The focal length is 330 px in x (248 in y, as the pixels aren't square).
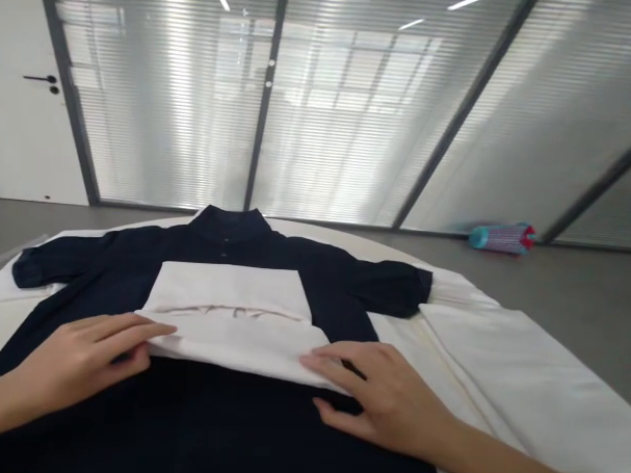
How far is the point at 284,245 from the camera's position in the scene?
25.23 inches

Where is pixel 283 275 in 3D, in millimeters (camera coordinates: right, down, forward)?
(-51, 83, 524)

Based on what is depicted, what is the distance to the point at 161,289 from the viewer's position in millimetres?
427

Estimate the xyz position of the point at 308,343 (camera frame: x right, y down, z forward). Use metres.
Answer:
(-0.008, 0.153, 0.354)

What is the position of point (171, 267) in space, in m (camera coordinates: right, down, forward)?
(-0.227, 0.065, 0.484)

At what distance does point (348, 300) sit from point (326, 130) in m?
7.148

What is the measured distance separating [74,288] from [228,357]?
294mm

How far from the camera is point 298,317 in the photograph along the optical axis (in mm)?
437

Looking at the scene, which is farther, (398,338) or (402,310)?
(402,310)

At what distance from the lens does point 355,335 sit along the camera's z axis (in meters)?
0.463

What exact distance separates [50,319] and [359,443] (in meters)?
0.388

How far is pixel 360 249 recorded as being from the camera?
2.210ft

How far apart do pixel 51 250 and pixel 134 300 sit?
0.235 m

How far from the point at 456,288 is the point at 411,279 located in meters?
0.091

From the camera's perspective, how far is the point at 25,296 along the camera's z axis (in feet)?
1.210

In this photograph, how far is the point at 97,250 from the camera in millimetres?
499

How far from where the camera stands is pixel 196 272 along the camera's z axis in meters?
0.483

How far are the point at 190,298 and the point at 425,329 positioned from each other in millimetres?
329

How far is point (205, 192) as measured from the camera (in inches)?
208.32
